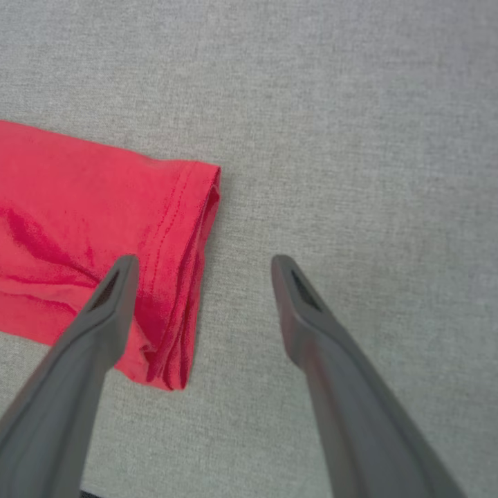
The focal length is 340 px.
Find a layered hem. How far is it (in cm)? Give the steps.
Pixel: (203, 201)
Edge pixels: (149, 383), (208, 164)
Span in pixels = √((208 − 149)² + (383 − 164)²) = 227 px
Physical span ≈ 11.0 cm
Depth = focal length × physical span / span in pixels = 340 × 11.0 / 227 = 16.5 cm
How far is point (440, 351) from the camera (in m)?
0.149
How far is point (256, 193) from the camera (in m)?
0.174
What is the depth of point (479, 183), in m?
0.154
